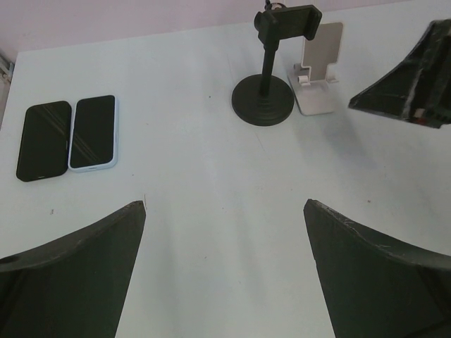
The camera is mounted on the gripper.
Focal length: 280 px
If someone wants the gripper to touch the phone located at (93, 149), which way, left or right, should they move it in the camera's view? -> Left
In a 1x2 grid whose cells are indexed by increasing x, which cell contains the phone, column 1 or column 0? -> Column 0
